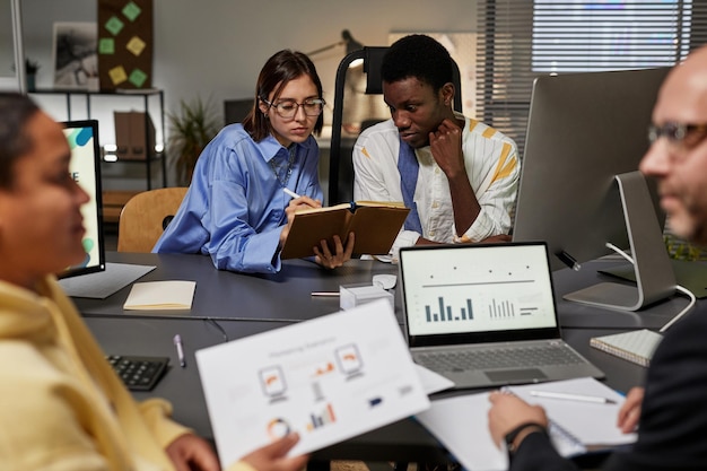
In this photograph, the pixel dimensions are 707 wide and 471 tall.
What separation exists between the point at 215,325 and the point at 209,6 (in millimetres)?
3886

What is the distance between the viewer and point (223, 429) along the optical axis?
3.63 ft

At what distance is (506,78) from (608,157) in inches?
113

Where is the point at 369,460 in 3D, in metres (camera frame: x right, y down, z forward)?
(0.03, 0.35, 1.27)

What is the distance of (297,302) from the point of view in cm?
193

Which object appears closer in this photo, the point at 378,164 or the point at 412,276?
the point at 412,276

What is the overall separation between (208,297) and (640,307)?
100cm

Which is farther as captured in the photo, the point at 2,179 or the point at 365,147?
the point at 365,147

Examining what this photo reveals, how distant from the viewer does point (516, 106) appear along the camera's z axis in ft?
15.0

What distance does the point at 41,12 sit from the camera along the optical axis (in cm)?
529

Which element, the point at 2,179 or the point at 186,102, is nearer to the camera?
the point at 2,179

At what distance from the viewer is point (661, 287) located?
190 cm

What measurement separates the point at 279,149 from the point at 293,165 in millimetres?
81

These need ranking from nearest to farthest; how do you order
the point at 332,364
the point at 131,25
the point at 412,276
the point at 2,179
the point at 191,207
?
1. the point at 2,179
2. the point at 332,364
3. the point at 412,276
4. the point at 191,207
5. the point at 131,25

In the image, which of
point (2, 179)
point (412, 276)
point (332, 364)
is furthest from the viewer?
point (412, 276)

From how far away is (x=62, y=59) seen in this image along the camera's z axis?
5.25m

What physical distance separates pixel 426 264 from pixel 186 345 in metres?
0.50

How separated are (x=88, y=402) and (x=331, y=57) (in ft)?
14.3

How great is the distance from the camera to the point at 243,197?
2303 millimetres

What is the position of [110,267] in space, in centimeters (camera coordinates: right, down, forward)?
(-64, 8, 217)

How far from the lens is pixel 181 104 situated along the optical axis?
17.5ft

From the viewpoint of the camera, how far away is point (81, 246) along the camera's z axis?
106 centimetres

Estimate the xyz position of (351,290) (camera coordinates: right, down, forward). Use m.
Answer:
(0.00, 0.13, 1.88)
